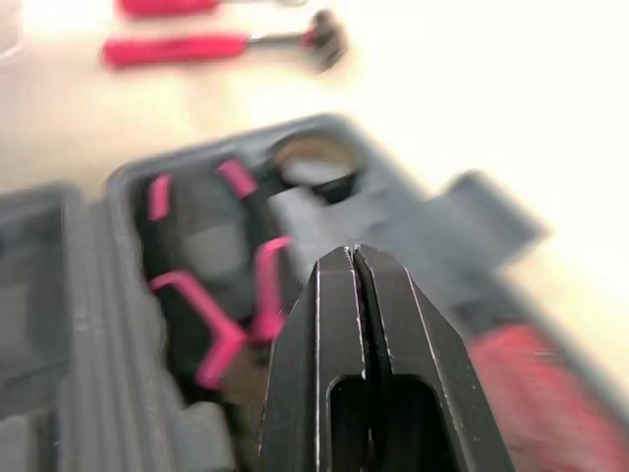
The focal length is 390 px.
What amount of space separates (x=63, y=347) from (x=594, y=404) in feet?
0.50

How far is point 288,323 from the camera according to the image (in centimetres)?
6.9

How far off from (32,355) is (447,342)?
11.9 cm

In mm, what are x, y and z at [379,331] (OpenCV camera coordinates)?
(10, 16, 63)

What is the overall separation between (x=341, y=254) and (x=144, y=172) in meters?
0.11

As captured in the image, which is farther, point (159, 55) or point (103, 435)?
point (159, 55)

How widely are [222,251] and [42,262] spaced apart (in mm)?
64

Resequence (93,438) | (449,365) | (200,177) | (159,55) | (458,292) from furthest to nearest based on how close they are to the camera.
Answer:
(159,55) → (200,177) → (458,292) → (93,438) → (449,365)

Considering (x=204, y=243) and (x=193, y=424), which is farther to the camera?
(x=204, y=243)

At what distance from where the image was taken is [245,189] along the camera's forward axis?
0.533 ft

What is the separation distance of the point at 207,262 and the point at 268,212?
3.1cm

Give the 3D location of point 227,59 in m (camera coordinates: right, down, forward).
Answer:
(-0.062, -0.123, 0.270)

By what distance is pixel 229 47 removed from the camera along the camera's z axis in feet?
0.90

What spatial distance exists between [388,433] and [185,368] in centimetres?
7.0

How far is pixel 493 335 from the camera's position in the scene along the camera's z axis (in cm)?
11.8

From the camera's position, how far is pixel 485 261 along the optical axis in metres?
0.14

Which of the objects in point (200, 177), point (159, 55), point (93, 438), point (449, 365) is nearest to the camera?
point (449, 365)

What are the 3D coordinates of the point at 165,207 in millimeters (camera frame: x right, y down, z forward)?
(-60, -11, 153)

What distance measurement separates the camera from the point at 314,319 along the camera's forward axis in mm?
66

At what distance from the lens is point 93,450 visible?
0.301ft

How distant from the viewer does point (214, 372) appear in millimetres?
109

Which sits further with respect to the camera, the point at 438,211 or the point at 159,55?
the point at 159,55

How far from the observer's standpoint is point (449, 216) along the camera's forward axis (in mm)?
150
